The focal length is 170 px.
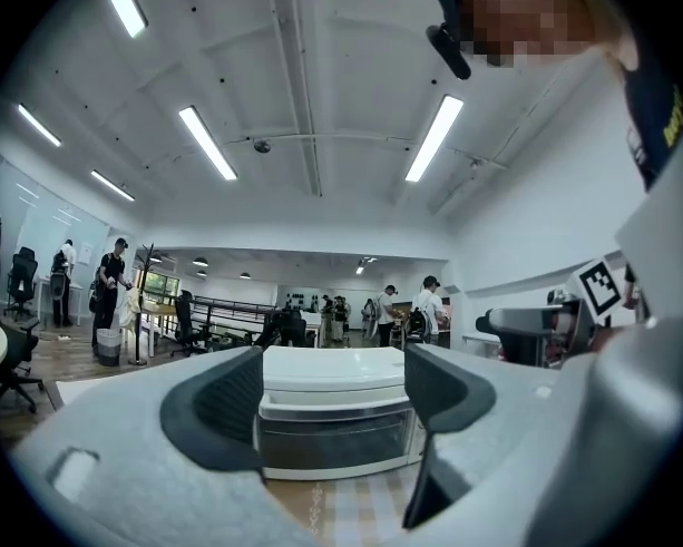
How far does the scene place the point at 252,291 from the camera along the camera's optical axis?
15.240ft

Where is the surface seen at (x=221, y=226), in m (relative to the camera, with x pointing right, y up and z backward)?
(-2.611, 1.001, -3.091)

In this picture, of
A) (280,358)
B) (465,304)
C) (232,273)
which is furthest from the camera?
(232,273)

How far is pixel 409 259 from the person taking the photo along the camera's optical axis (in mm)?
3189

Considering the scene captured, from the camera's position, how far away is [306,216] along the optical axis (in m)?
3.173

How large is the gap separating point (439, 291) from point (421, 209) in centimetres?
192.3

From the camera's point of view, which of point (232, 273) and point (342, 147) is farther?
point (232, 273)

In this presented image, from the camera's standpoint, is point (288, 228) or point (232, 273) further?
point (232, 273)

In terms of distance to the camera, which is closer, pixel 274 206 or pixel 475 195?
pixel 475 195

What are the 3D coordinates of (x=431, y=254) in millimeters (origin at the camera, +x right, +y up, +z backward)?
(1807, 369, -3126)

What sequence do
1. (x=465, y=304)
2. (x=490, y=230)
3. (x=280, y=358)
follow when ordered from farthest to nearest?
(x=465, y=304), (x=490, y=230), (x=280, y=358)

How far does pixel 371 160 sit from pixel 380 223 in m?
1.189

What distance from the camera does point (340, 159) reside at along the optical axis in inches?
96.30

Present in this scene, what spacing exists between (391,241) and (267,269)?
11.831ft

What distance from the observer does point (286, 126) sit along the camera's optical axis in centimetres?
187.9

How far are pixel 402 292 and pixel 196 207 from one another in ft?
19.664

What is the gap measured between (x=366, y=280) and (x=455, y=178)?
336.9cm

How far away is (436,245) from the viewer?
10.372ft

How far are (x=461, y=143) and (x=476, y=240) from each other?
5.457 feet

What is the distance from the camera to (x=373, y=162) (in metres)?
2.442

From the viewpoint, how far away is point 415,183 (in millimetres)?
2617

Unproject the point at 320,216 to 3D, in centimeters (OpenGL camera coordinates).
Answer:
(-41.6, 112.2, -318.2)

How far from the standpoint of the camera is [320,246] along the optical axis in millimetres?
3077
